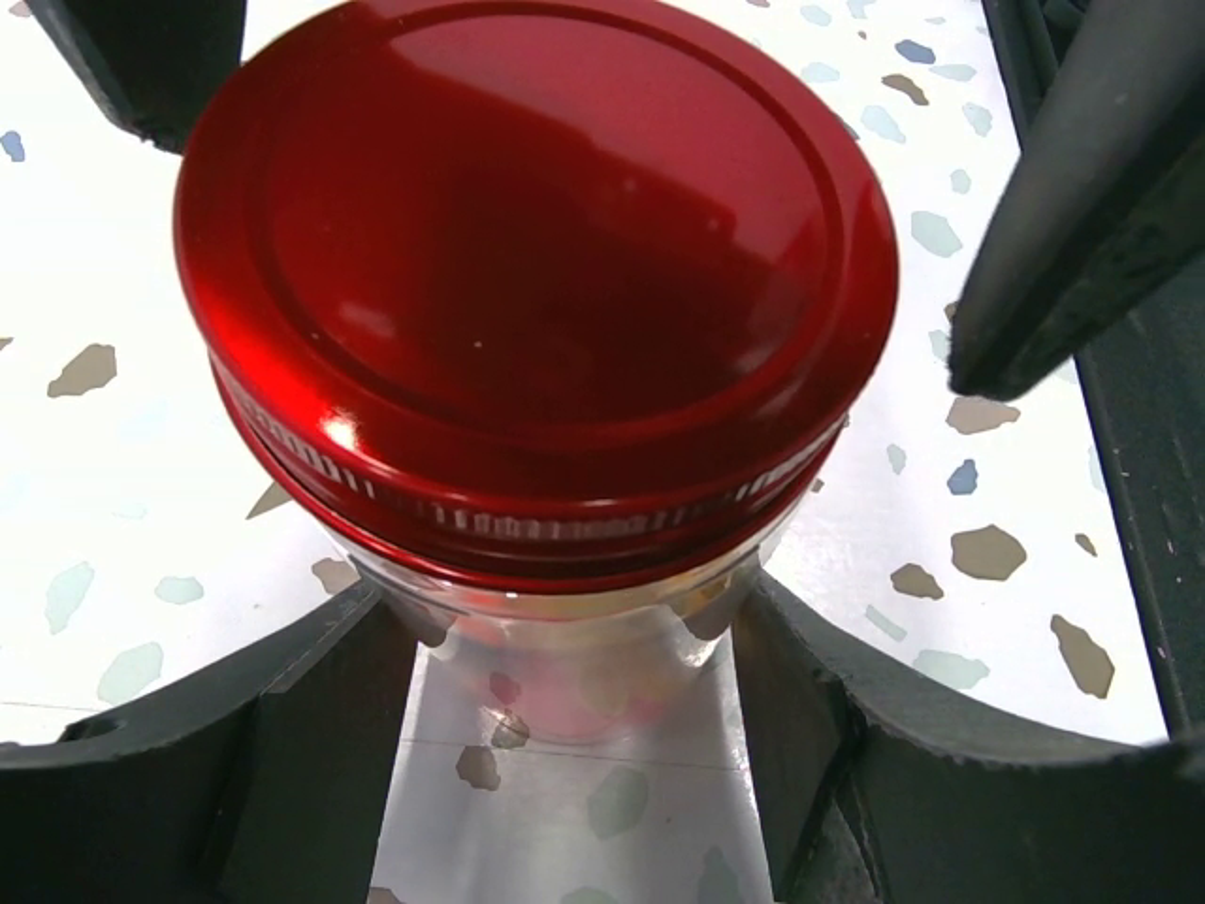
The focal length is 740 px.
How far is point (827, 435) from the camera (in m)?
0.064
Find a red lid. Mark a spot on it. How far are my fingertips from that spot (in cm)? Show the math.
Where the fingertips would meet: at (573, 579), depth ~ 14.8 cm
Red lid: at (537, 268), depth ~ 6.0 cm
Ahead = object depth - fingertip depth = 6.0 - 14.8 = -8.8 cm
Right of the fingertips ~ 0.2 cm
Down from the fingertips ~ -4.0 cm
Distance = sqrt(ahead**2 + right**2 + down**2) = sqrt((-8.8)**2 + 0.2**2 + (-4.0)**2) = 9.7 cm
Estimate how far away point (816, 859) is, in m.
0.087
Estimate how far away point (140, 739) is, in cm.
6.4
